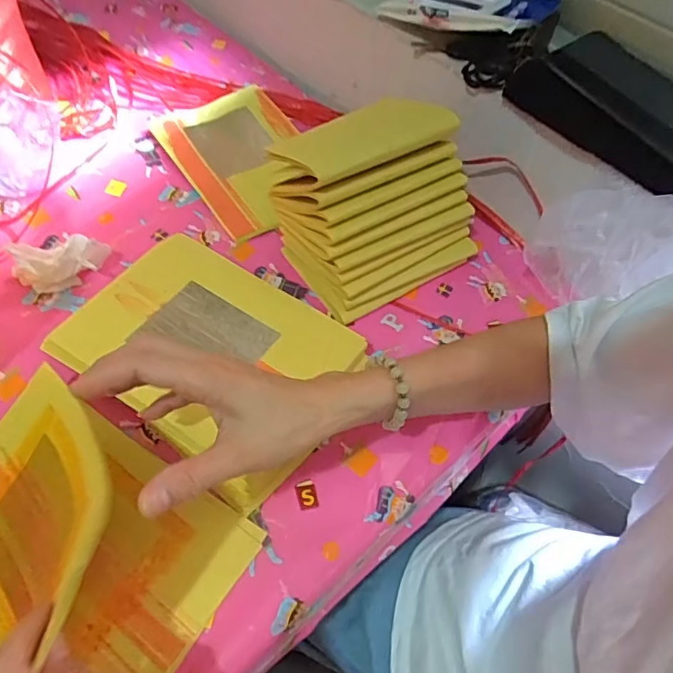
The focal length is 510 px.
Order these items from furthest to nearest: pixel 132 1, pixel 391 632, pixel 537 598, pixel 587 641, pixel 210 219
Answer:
1. pixel 132 1
2. pixel 210 219
3. pixel 391 632
4. pixel 537 598
5. pixel 587 641

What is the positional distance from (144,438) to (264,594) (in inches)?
6.30

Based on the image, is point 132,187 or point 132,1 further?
point 132,1

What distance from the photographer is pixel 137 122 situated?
662 mm

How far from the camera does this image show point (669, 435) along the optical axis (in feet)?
1.106

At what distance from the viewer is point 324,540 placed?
0.390 meters

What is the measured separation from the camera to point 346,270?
0.473m

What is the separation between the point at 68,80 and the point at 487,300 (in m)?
0.627

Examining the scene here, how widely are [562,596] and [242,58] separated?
78.1 centimetres

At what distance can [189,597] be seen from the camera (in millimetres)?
364

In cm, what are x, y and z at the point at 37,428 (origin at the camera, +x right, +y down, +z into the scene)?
(-22.7, 7.0, 38.6)

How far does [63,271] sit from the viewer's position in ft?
1.626

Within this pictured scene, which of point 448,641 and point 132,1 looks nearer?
point 448,641

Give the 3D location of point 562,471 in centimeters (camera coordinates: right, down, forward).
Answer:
(33.7, 20.2, 75.9)

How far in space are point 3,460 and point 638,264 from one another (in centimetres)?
55.6

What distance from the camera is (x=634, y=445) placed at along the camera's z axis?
1.211 feet

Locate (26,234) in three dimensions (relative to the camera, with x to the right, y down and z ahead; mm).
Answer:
(-331, -109, 544)

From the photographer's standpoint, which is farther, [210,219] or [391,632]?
[210,219]

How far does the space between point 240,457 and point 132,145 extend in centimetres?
50.8

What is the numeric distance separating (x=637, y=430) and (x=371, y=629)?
31.7cm

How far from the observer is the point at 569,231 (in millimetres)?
460

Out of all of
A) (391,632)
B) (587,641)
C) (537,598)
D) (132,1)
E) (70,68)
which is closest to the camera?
(587,641)

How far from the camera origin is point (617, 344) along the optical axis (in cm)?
34.0
